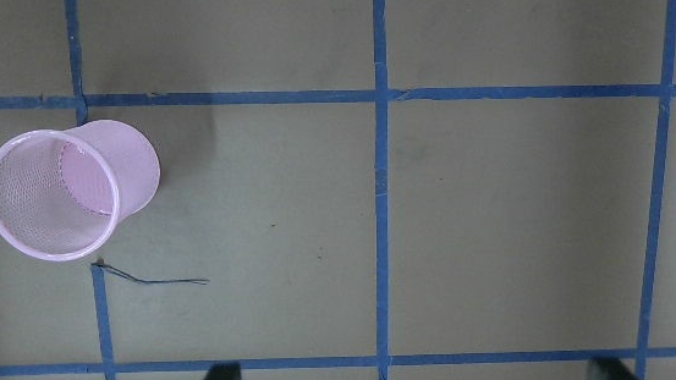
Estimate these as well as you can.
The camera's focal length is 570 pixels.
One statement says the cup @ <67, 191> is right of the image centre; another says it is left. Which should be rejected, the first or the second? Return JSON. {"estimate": "the first"}
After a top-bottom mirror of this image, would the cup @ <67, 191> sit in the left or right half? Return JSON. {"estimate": "left"}
